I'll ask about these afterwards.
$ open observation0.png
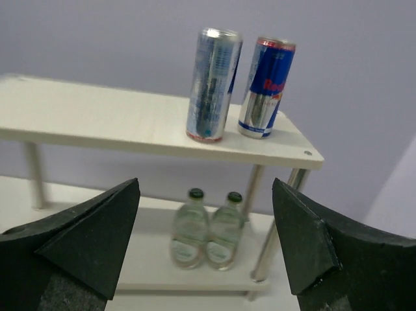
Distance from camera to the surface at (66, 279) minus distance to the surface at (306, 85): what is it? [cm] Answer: -50.9
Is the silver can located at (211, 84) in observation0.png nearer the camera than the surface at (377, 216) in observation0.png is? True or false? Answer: true
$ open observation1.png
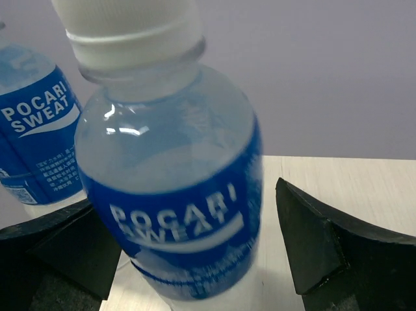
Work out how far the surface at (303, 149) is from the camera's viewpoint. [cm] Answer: 43.4
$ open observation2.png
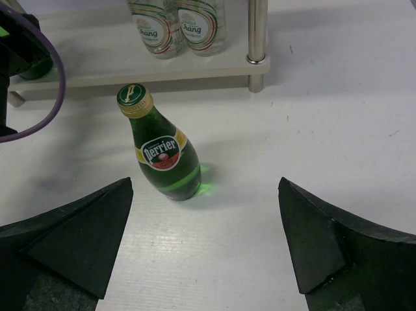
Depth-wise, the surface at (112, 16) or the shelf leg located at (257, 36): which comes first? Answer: shelf leg located at (257, 36)
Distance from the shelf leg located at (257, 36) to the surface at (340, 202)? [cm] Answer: 24.4
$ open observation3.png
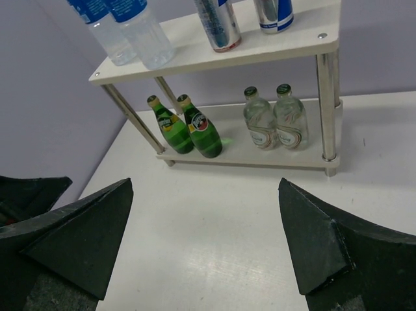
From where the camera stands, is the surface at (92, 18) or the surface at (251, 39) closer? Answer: surface at (251, 39)
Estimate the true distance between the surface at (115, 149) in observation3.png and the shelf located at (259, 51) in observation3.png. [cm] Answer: 73.7
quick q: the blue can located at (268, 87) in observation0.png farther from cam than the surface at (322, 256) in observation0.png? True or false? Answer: true
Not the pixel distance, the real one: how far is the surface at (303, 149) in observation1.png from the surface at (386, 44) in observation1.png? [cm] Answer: 18.8
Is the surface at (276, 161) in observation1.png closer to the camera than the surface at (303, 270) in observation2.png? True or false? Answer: false
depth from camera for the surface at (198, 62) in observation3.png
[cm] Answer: 41.8
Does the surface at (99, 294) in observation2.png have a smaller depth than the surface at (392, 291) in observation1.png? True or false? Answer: false
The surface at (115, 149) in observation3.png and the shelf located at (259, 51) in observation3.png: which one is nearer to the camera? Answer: shelf located at (259, 51) in observation3.png
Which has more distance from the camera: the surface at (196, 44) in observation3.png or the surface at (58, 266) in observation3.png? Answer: surface at (196, 44) in observation3.png
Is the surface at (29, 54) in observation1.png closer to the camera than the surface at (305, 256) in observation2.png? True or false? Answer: false
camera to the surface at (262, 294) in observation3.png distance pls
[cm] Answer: 49.4
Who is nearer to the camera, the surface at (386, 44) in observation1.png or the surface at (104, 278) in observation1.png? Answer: surface at (104, 278) in observation1.png
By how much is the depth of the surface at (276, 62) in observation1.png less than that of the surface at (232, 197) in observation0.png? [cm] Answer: 7.7
